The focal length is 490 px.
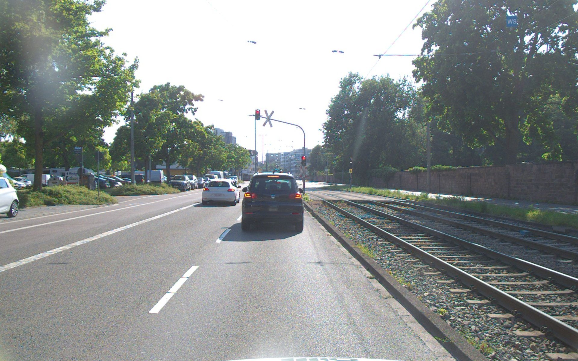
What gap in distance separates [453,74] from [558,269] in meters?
21.5

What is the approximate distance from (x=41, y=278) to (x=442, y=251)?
7915 millimetres

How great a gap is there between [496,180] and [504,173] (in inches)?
50.4

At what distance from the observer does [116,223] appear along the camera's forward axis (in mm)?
15017

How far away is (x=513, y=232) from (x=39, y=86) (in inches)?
1017

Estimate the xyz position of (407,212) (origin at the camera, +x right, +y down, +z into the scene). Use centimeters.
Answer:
(525, 152, 2242)

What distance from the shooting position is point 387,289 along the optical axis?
7.01 m

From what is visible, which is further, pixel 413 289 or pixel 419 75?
pixel 419 75

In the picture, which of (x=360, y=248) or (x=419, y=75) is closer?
(x=360, y=248)

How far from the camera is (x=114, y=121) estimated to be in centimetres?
2847

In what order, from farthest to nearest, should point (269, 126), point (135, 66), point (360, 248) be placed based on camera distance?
point (269, 126) → point (135, 66) → point (360, 248)

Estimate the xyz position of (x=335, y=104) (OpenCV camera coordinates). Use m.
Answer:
(6.73, -11.35, 78.81)

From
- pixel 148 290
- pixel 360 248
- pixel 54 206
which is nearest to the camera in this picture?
pixel 148 290

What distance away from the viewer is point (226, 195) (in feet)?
83.9

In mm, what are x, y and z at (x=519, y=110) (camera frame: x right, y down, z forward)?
(14234, -4048, 30664)

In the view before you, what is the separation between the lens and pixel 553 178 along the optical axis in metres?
25.3

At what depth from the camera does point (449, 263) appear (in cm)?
933

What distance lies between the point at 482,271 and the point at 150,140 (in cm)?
4346

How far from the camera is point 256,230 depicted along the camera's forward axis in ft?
45.1

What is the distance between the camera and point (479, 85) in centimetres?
2679

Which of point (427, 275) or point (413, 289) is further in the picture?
point (427, 275)

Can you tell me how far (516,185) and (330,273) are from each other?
974 inches

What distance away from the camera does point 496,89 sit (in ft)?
87.0
